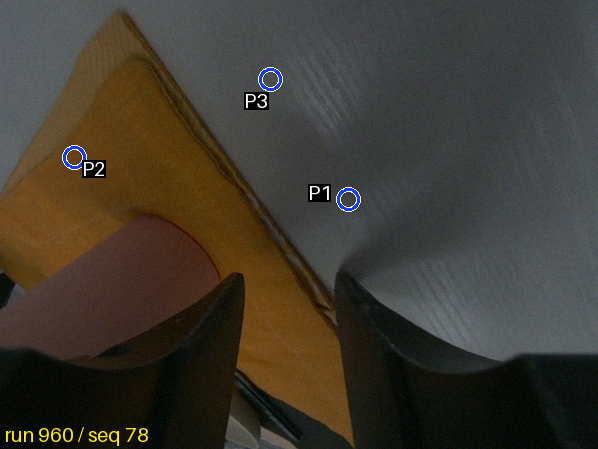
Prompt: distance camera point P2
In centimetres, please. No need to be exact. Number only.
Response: 19

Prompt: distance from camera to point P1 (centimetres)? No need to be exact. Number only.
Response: 12

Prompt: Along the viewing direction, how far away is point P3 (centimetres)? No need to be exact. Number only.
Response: 10

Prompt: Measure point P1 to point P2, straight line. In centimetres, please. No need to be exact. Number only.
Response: 15

